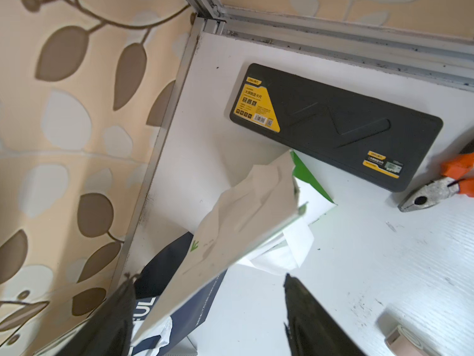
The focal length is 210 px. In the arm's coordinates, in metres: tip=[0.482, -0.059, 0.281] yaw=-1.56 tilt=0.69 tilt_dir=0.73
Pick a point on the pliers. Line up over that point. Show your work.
Pliers: at (446, 186)
Going straight down, the gripper lands at: (290, 212)
Offset right in the image ≈ 0.168 m
Offset up in the image ≈ 0.040 m
Image right, in the arm's axes = (cos(yaw), sin(yaw)) = (cos(-1.56), sin(-1.56)) = (0.011, -1.000)
Image up, in the arm's axes = (-sin(yaw), cos(yaw)) = (1.000, 0.011)
Move = offset right × image right + offset up × image up = 0.168 × (0.011, -1.000) + 0.040 × (1.000, 0.011) = (0.042, -0.168) m
Goal = tip + move = (0.482, -0.059) + (0.042, -0.168) = (0.524, -0.227) m
Length of the move = √(0.042² + (-0.168)²) = 0.173 m
Lined up before the move (within 0.02 m)? 0.173 ≥ 0.02, so no
